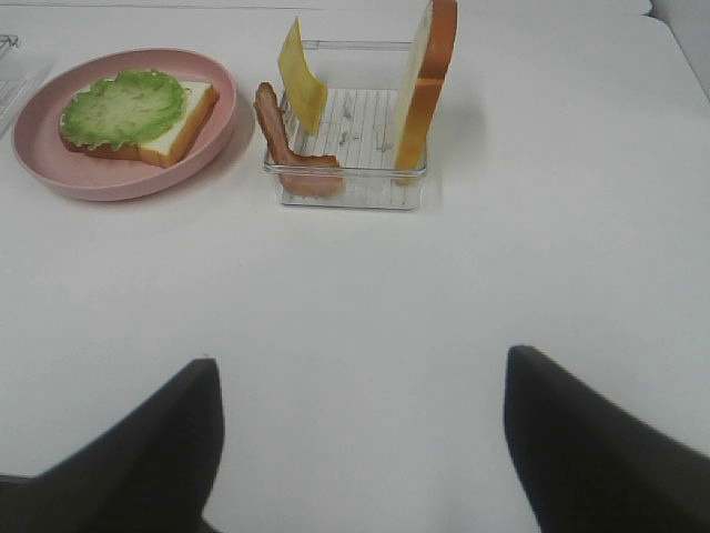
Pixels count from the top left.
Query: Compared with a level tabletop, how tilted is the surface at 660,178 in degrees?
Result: 0
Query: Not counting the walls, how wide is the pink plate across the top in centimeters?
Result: 19.7
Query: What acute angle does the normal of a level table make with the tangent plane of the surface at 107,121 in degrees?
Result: 87
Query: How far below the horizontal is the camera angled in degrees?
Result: 53
